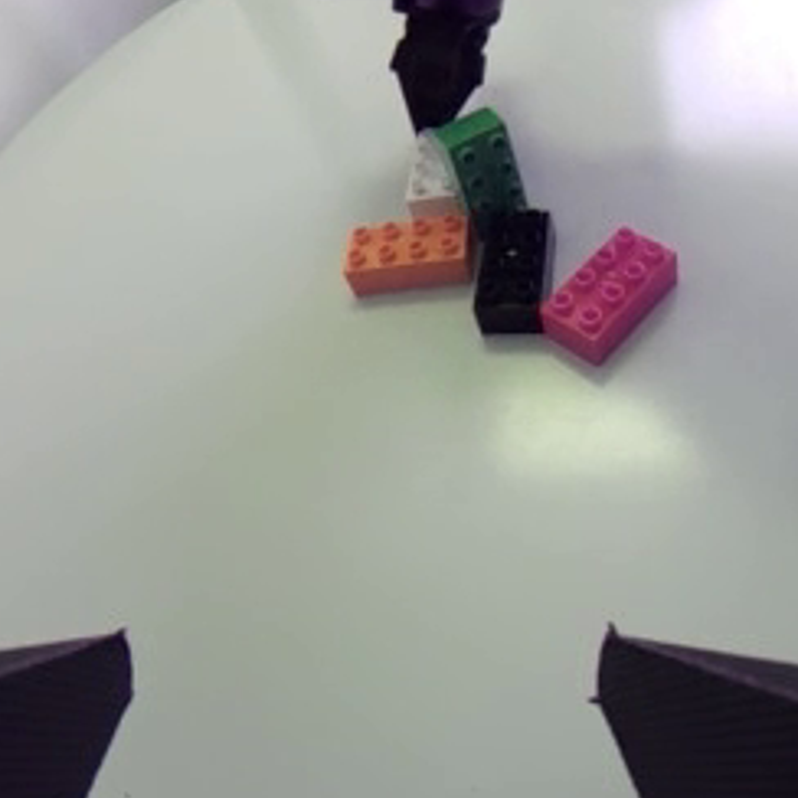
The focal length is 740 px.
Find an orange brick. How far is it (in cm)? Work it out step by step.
Location: (410, 253)
Opposite edges: (343, 264), (470, 246)
Span in the image = sqrt((470 - 343)**2 + (264 - 246)**2) = 128 px
Physical span ~ 6.4 cm
Distance from the camera = focal length * physical span / span in the image = 740 * 6.4 / 128 = 37.0 cm
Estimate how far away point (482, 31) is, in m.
0.336
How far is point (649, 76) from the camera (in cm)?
39.6
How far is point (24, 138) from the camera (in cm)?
69.3
